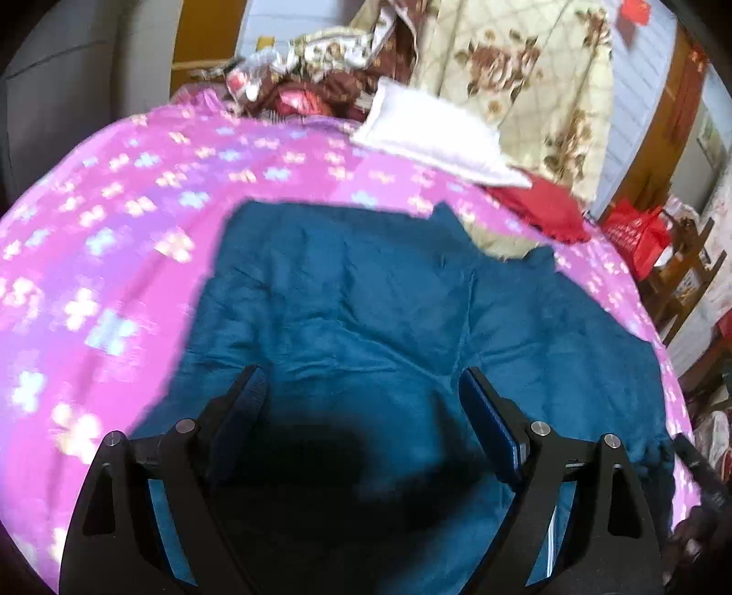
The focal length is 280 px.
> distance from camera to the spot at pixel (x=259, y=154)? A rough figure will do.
About 15 inches from the camera.
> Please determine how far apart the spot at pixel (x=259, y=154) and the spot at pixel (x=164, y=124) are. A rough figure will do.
About 11 inches.
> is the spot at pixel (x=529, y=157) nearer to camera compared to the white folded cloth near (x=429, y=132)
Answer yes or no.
No.
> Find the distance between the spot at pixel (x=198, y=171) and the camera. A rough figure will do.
The camera is 12 inches from the spot at pixel (x=198, y=171).
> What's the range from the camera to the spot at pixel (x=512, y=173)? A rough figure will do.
I'd say 22 inches.
